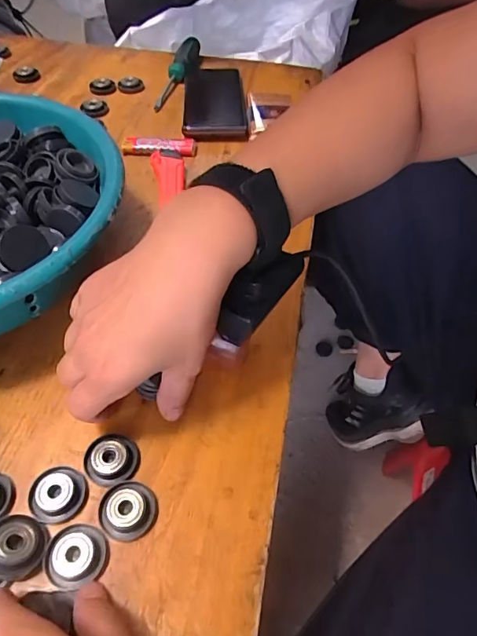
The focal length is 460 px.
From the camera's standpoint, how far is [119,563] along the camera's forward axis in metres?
0.26

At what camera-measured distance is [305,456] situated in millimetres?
831

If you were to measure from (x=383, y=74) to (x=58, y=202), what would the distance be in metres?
0.24

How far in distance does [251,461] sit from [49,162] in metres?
0.29

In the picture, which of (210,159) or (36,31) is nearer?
(210,159)

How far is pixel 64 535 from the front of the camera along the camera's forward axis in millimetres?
266

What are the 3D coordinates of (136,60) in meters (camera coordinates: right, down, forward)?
(-0.145, -0.367, 0.650)

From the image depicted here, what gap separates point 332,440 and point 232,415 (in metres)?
0.57

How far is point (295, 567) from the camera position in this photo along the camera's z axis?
2.322 feet

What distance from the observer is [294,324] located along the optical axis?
375 mm

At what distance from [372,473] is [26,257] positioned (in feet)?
2.28

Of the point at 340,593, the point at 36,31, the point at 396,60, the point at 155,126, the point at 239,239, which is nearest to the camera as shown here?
the point at 239,239

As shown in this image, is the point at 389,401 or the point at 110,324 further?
the point at 389,401

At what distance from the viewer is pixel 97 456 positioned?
292 millimetres

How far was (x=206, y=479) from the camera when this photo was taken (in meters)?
0.29

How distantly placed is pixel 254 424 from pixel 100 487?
10.6 centimetres

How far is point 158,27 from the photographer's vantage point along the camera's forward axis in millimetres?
805

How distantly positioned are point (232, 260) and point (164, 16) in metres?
0.75

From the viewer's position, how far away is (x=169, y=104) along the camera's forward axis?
22.67 inches

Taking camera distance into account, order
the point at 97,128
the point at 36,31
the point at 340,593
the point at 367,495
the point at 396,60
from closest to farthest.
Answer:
the point at 396,60, the point at 97,128, the point at 340,593, the point at 367,495, the point at 36,31

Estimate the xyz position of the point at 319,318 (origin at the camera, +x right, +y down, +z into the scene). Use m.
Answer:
(0.174, 0.000, 1.001)

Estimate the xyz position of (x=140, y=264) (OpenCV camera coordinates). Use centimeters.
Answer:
(-5.1, -2.8, 23.9)

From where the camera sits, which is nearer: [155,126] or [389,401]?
[155,126]
